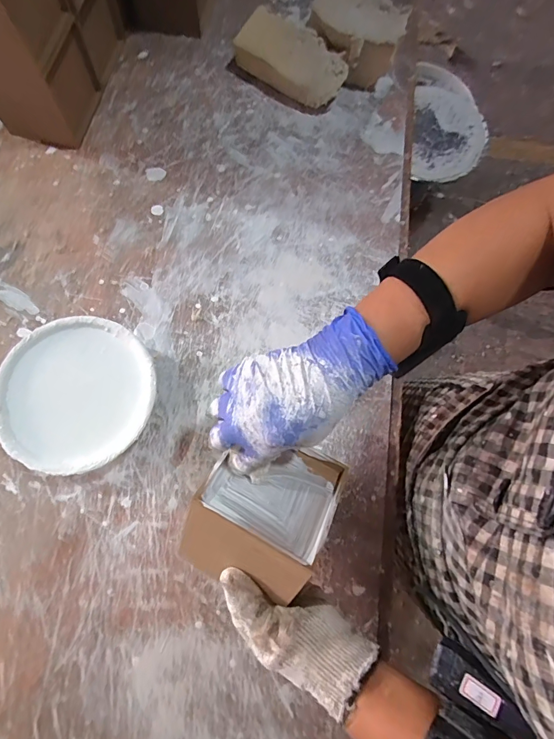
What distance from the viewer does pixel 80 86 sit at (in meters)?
0.553

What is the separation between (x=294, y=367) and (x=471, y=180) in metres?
1.375

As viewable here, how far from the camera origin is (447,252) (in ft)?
0.961

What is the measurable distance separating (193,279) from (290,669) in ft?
1.441

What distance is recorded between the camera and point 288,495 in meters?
0.356

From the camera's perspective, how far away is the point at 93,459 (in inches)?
16.39

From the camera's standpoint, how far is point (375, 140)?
23.52 inches

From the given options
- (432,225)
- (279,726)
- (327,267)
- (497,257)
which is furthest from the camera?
(432,225)

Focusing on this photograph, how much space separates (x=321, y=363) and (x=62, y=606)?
0.397 meters

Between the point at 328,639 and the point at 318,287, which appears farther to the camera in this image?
the point at 318,287

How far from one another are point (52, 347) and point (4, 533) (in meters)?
0.216

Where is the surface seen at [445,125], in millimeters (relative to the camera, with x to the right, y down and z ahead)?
(463, -675, 1081)

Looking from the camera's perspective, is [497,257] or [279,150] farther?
[279,150]

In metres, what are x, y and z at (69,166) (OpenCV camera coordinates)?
(-0.309, -0.302, 0.567)

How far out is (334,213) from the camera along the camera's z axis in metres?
0.568

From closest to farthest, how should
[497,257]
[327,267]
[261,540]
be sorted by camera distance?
[497,257]
[261,540]
[327,267]

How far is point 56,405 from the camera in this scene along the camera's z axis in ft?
1.433

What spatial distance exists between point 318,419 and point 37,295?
0.440 m

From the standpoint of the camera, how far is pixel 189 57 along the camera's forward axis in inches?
24.90

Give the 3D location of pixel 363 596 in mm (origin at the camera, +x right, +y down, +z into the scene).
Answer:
(95, 249, 443)

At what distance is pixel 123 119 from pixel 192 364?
0.416 metres

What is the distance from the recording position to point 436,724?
29.6 centimetres

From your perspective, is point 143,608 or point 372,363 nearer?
point 372,363
